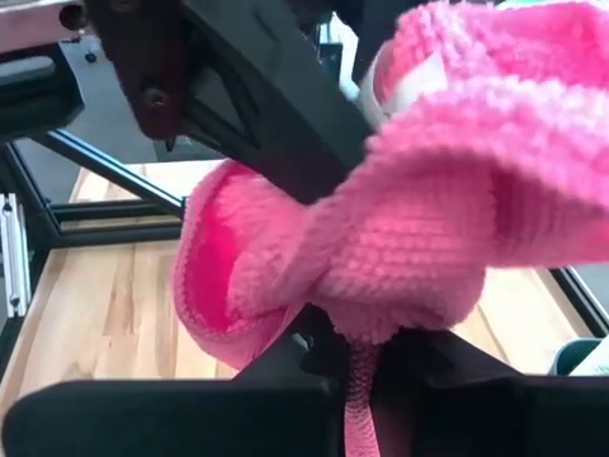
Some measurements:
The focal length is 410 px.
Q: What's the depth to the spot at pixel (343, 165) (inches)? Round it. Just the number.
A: 3
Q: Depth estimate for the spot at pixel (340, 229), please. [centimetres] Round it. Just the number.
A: 7
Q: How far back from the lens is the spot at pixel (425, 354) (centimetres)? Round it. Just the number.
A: 6
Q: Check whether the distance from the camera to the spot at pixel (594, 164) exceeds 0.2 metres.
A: No.
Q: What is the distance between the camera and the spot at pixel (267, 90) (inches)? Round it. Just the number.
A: 3
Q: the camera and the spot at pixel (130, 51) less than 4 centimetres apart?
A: No.
